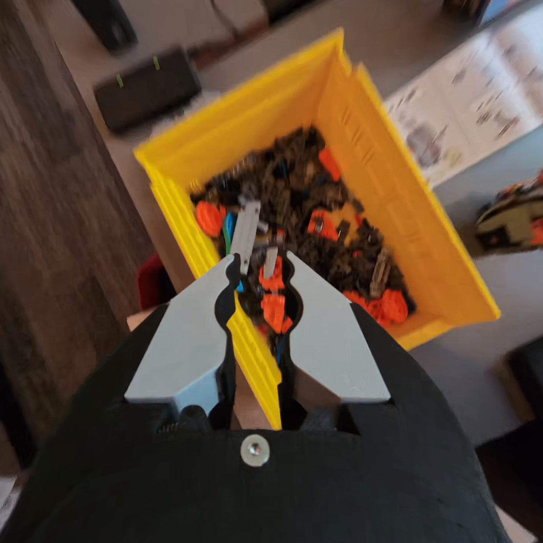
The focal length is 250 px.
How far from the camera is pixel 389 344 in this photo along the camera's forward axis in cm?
7.9

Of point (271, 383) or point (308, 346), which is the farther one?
point (271, 383)

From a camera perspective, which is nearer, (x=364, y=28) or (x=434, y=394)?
(x=434, y=394)

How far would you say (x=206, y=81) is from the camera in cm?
33.3

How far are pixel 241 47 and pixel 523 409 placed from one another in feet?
1.884

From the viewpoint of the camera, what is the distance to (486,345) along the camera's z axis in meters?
0.312

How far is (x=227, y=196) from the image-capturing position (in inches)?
11.43

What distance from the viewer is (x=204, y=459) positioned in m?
0.048

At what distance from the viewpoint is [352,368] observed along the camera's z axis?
0.232 feet

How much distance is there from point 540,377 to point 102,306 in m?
1.271

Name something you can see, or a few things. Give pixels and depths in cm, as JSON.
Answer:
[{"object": "long pale grey beam", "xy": [246, 234], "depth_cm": 29.3}, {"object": "yellow plastic bin", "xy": [393, 186], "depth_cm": 25.0}]

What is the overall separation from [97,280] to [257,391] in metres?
1.109

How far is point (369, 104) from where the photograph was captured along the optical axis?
0.755 feet

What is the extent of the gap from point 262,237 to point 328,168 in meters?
0.118

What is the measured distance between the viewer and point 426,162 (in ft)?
1.054

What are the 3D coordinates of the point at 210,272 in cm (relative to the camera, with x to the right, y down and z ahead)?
(-2.8, 0.1, 11.2)

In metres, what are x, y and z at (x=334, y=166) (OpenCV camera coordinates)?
(0.076, -0.129, 0.315)

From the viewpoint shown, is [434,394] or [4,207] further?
[4,207]
